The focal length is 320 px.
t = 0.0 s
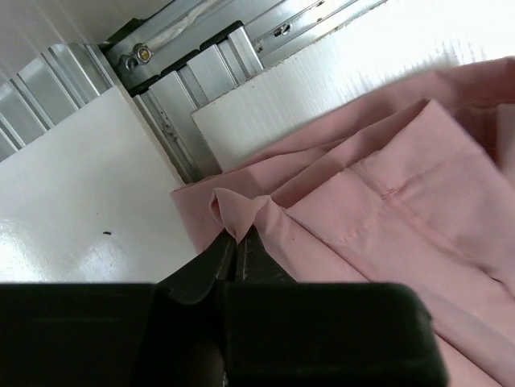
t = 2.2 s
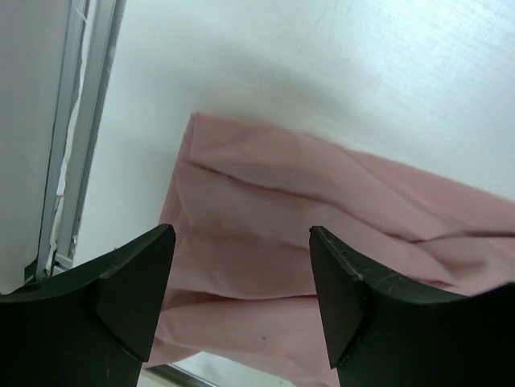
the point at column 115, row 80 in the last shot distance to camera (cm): 19
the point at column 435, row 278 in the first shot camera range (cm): 17
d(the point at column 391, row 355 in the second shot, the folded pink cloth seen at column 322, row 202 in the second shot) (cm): 13
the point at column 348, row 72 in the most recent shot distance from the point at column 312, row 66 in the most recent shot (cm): 2
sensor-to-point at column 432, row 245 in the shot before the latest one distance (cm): 17
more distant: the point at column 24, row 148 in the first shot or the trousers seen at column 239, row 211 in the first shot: point at column 24, row 148 in the first shot
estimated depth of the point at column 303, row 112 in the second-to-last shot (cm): 17
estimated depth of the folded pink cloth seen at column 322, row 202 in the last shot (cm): 19
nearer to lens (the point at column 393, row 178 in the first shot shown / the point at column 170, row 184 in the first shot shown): point at column 393, row 178 in the first shot shown
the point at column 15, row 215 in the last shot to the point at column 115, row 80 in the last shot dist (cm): 18
